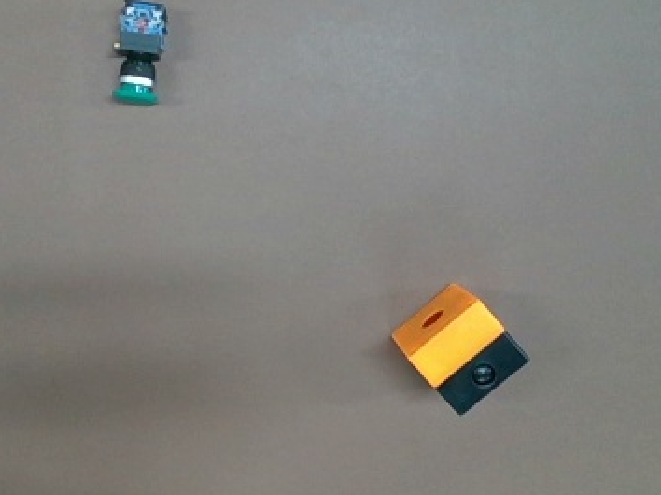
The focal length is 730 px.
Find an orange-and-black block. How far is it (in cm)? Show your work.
Position in the image: (456, 344)
Opposite edges: (425, 307), (494, 388)
Size in pixels = sqrt((494 - 425)^2 + (388 - 307)^2) = 106 px
True size ≈ 8.7 cm
Depth = focal length * true size / size in pixels = 730 * 8.7 / 106 = 59.9 cm
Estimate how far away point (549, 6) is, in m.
0.589
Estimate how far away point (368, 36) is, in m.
0.600
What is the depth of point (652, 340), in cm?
63.2
